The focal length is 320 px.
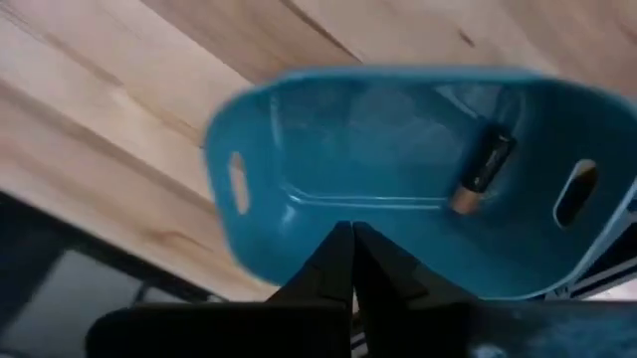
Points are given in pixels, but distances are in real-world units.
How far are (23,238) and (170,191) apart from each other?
15.0cm

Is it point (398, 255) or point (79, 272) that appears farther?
point (79, 272)

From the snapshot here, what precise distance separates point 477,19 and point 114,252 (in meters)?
0.294

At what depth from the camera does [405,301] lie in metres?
0.058

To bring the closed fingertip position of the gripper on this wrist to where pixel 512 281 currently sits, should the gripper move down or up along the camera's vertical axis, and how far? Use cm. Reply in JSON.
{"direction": "down", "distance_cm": 3.4}

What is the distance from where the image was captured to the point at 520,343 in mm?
35

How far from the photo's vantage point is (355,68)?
158 mm

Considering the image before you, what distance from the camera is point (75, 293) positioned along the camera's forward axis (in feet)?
0.991

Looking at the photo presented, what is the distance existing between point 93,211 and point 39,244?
0.076 m

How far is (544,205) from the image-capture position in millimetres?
165

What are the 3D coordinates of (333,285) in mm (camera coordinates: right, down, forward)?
(2, 21, 63)

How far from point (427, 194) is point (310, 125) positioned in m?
0.084

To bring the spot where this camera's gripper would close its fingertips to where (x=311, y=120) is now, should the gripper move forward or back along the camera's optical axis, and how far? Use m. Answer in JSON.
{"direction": "forward", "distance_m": 0.067}

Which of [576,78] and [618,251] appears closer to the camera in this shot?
[576,78]

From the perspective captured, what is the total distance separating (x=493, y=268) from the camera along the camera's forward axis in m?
0.174

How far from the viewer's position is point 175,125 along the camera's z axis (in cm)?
18.5

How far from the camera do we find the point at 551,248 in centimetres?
15.8

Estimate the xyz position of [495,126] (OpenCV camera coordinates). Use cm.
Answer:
(9.0, -2.8, 17.0)

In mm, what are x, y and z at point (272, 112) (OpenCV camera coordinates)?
(-28, -36, 173)

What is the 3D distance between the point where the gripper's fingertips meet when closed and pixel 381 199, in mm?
97

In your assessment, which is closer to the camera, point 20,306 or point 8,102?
point 8,102

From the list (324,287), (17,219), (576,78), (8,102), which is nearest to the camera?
(324,287)

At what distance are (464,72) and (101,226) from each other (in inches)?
10.43

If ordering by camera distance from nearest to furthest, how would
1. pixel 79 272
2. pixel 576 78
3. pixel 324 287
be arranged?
pixel 324 287, pixel 576 78, pixel 79 272

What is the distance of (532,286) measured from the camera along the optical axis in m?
0.158

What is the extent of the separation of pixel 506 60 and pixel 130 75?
0.614 feet

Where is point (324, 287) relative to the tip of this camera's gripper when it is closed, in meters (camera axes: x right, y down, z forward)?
(-0.010, 0.002, -0.047)
